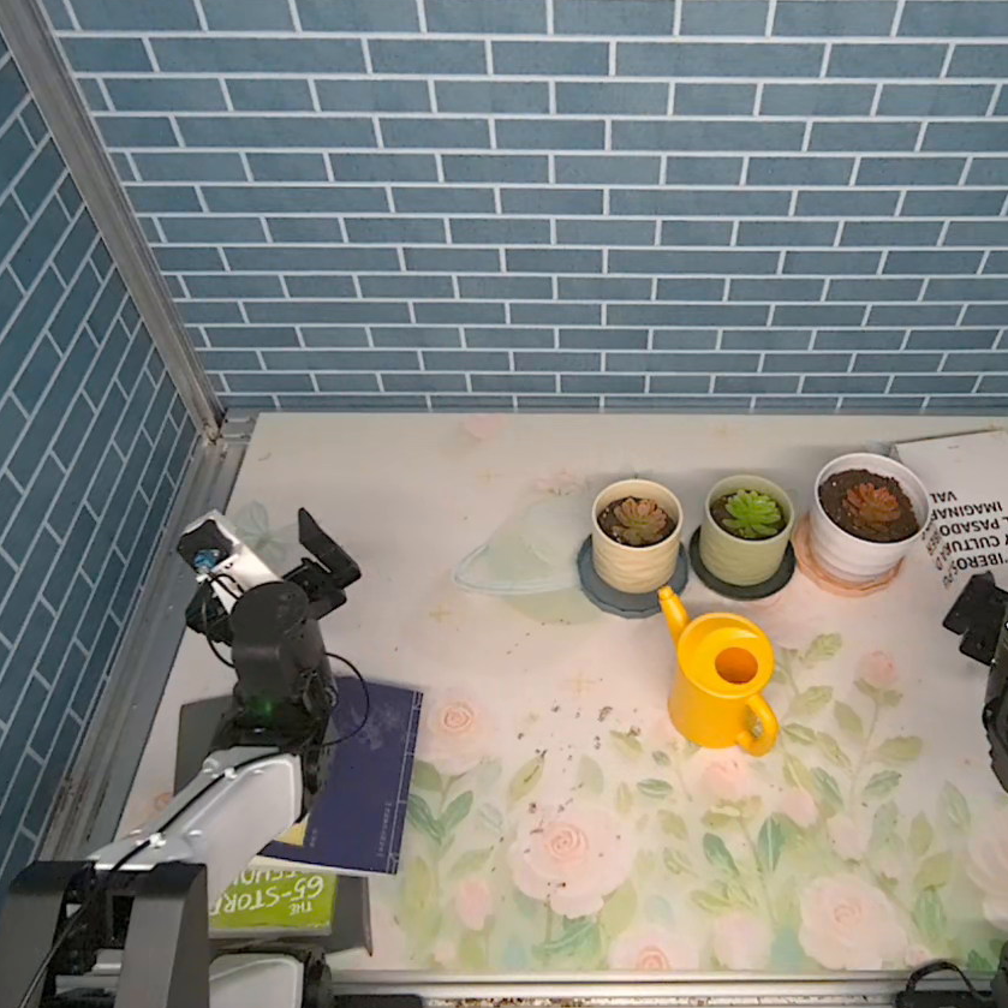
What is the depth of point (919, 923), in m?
0.82
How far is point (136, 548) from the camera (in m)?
1.09
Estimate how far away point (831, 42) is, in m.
0.89
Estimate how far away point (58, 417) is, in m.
0.93
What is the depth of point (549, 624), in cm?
102.4
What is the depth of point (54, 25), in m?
0.87
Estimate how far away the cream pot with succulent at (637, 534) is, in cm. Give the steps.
Edge pixels: (637, 473), (637, 594)
Physical size ≈ 13.9 cm
Apparent size = 594 - 473 = 121 px
Focal length ≈ 880 px
Depth = focal length × physical size / apparent size = 880 × 13.9 / 121 = 101.1 cm
